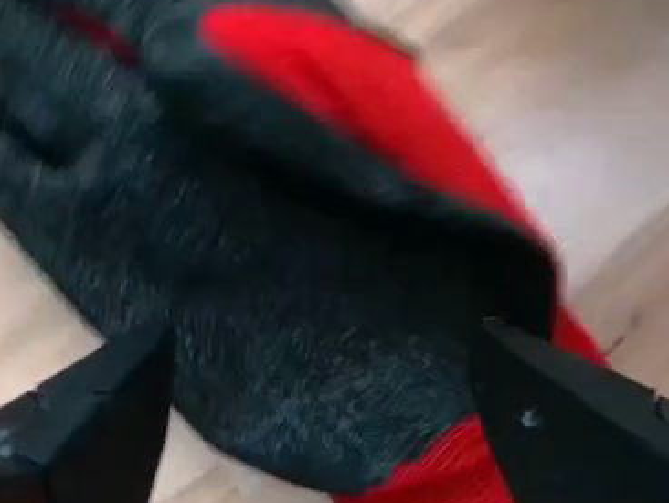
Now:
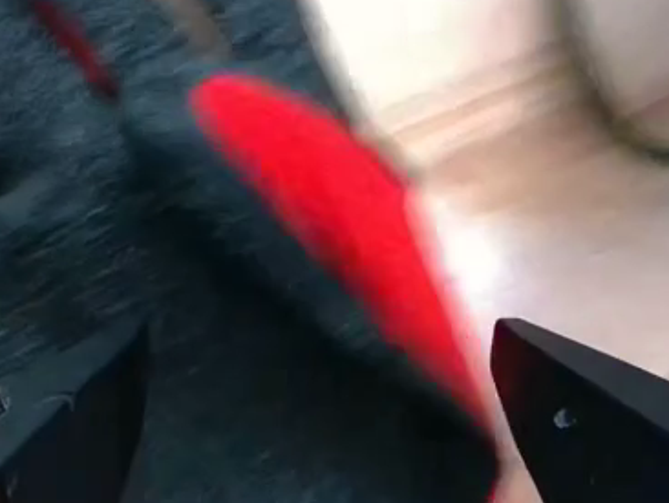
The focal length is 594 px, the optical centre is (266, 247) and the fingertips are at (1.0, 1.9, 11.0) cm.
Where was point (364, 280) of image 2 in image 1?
[388, 142]
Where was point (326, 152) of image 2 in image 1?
[329, 47]
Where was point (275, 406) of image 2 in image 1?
[346, 285]
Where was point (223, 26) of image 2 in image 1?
out of view
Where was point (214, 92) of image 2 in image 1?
[214, 24]
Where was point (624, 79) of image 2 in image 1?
out of view
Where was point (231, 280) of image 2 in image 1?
[274, 181]
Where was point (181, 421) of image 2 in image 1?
[265, 314]
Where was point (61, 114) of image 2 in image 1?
[98, 89]
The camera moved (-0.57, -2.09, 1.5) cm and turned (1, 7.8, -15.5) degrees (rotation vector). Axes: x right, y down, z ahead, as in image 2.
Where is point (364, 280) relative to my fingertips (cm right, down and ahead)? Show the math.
In image 1: (388, 142)
Lens distortion: small
Without the rotation = (388, 142) rotated by (-1, -7.8, 15.5) degrees = (328, 179)
Parallax in y = 179 - 280 = -101 px
Pixels from centre = 179 - 247 = -68 px
Depth = (focal length · move down - pixels from centre · move ahead) / parallax = (594 · (-2.09) - (-68) · 1.5) / (-101) = (-1241.46 - (-102)) / (-101) = -1139.46 / (-101) = 11.3 cm
Right of the camera = (x - centre x) · depth / focal length = (364 - 266) · 11.3 / 594 = 1.9 cm
Down from the camera = (y - centre y) · depth / focal length = (280 - 247) · 11.3 / 594 = 0.6 cm
From the fingertips = (right, down, depth) - fingertips = (1.9, 0.6, 11.3) - (1.0, 1.9, 11.0) = (0.9, -1.3, 0.3) cm
Between the fingers? maybe
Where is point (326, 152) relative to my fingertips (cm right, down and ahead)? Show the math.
In image 1: (329, 47)
Lens distortion: small
Without the rotation = (329, 47) rotated by (-1, -7.8, 15.5) degrees = (298, 73)
Parallax in y = 73 - 152 = -79 px
Pixels from centre = 73 - 247 = -174 px
Depth = (focal length · move down - pixels from centre · move ahead) / parallax = (594 · (-2.09) - (-174) · 1.5) / (-79) = (-1241.46 - (-261)) / (-79) = -980.46 / (-79) = 12.4 cm
Right of the camera = (x - centre x) · depth / focal length = (326 - 266) · 12.4 / 594 = 1.3 cm
Down from the camera = (y - centre y) · depth / focal length = (152 - 247) · 12.4 / 594 = -2.0 cm
From the fingertips = (right, down, depth) - fingertips = (1.3, -2.0, 12.4) - (1.0, 1.9, 11.0) = (0.3, -3.9, 1.4) cm
Between the fingers? no
